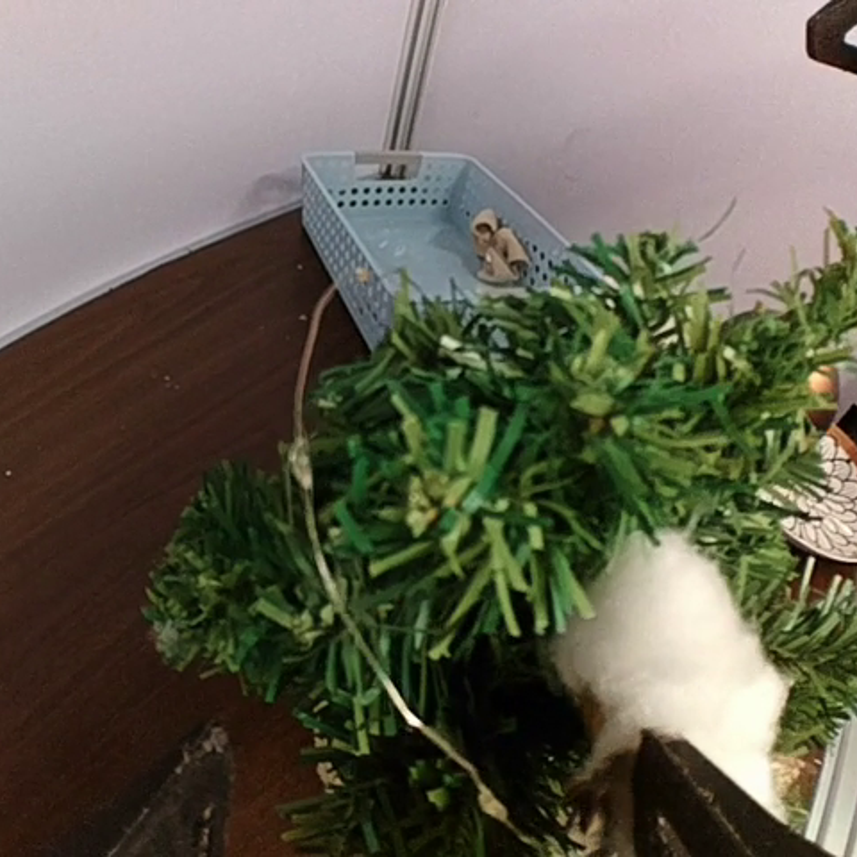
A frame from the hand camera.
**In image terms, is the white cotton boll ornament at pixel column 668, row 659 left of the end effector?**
No.

